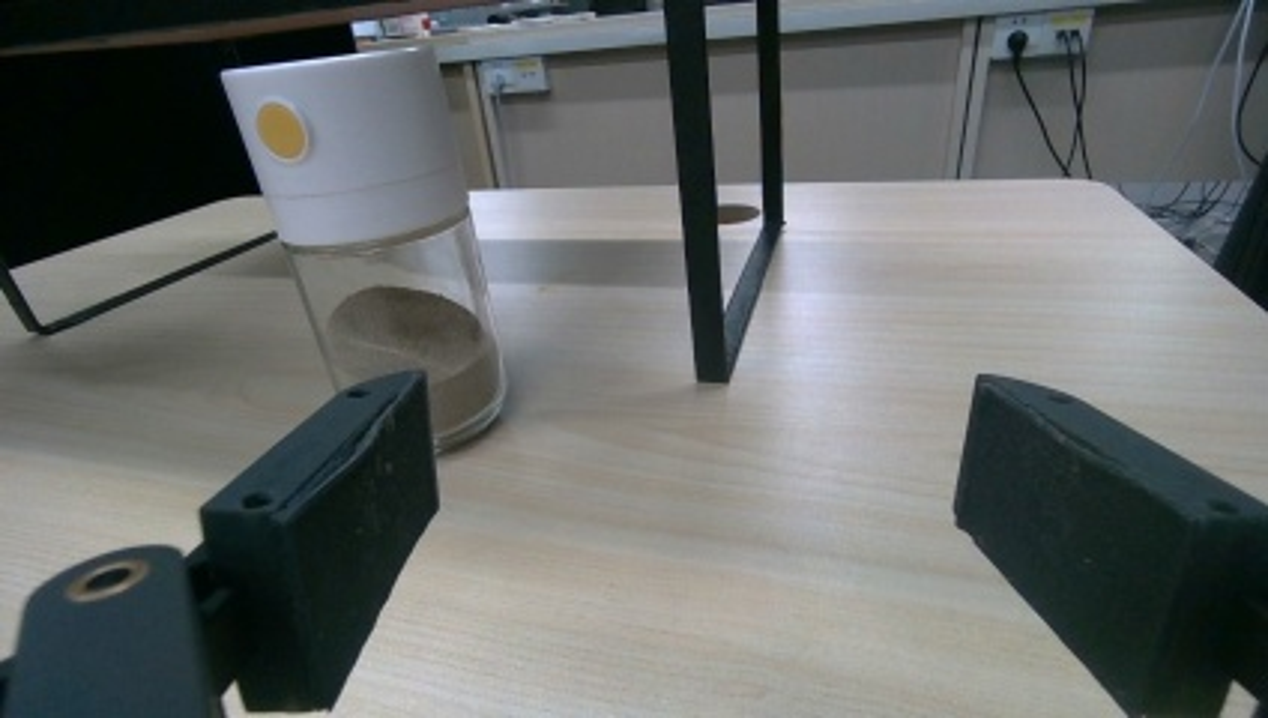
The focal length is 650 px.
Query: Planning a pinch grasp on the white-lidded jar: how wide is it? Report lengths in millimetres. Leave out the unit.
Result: 69
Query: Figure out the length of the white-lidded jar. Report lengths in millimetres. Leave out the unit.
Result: 153
